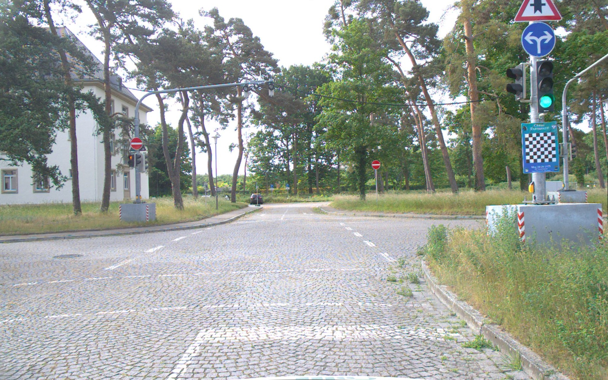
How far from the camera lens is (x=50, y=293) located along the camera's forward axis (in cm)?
886

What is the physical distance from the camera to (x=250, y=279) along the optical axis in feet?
29.6

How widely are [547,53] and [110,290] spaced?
8560 millimetres

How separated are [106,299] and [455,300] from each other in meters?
5.17

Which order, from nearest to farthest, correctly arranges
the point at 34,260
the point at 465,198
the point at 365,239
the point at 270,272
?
the point at 270,272
the point at 34,260
the point at 365,239
the point at 465,198

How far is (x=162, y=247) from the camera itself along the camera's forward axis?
1513 cm

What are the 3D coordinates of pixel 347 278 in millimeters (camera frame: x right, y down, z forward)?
(660, 1514, 8859)

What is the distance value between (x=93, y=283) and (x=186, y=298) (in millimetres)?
2774

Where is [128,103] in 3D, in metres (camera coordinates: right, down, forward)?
(-20.44, -8.99, 57.84)

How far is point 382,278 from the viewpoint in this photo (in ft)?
29.3

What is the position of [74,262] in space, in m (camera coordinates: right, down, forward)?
(-5.76, 1.76, 12.56)

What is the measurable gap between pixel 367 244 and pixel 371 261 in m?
3.42

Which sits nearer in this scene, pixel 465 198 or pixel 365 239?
pixel 365 239

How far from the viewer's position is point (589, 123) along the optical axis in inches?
2799

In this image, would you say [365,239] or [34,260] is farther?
[365,239]

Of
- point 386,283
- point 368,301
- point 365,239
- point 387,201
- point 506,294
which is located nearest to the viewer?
point 506,294

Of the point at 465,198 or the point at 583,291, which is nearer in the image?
the point at 583,291

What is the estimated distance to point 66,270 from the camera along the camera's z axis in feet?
36.8

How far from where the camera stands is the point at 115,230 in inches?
921

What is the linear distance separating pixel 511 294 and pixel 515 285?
119mm

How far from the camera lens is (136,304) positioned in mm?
7388

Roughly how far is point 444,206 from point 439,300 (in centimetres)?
2373

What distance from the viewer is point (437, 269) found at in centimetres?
858
